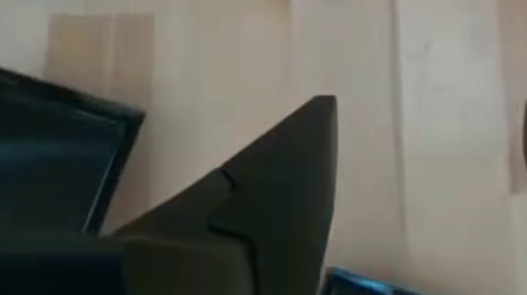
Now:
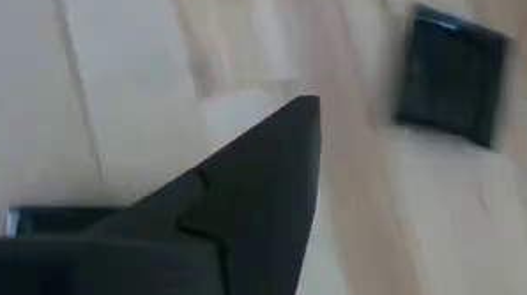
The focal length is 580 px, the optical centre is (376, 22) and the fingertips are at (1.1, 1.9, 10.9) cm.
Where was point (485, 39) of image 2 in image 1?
out of view
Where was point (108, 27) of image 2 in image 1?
[436, 99]
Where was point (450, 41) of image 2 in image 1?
out of view
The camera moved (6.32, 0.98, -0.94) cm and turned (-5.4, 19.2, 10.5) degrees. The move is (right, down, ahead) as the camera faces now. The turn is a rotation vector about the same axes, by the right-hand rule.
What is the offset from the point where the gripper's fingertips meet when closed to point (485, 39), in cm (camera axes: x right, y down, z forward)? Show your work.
Match in image 1: out of view, so can't triangulate
Depth by eye ≈ 31.2 cm
Right of the camera = (x − centre x) × depth ÷ focal length = (485 − 376) × 31.2 ÷ 580 = 5.9 cm
Down from the camera = (y − centre y) × depth ÷ focal length = (39 − 22) × 31.2 ÷ 580 = 0.9 cm
From the fingertips = (right, down, depth) − fingertips = (5.9, 0.9, 31.2) − (1.1, 1.9, 10.9) = (4.8, -1.0, 20.3) cm
Between the fingers? no
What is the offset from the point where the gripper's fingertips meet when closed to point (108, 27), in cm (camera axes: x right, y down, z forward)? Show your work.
Match in image 1: (436, 99)
Lens distortion: small
Without the rotation = (436, 99) rotated by (5.4, -19.2, -10.5) degrees = (249, 50)
Parallax in x = 249 − 108 = 141 px
Pixels from centre = 249 − 376 = -127 px
Depth = (focal length × move right − pixels from centre × move ahead) ÷ parallax = (580 × 6.32 − (-127) × (-0.94)) ÷ 141 = (3665.6 − 119.38) ÷ 141 = 3546.22 ÷ 141 = 25.2 cm
Right of the camera = (x − centre x) × depth ÷ focal length = (108 − 376) × 25.2 ÷ 580 = -11.6 cm
Down from the camera = (y − centre y) × depth ÷ focal length = (27 − 22) × 25.2 ÷ 580 = 0.2 cm
From the fingertips = (right, down, depth) − fingertips = (-11.6, 0.2, 25.2) − (1.1, 1.9, 10.9) = (-12.7, -1.7, 14.3) cm
Between the fingers? no
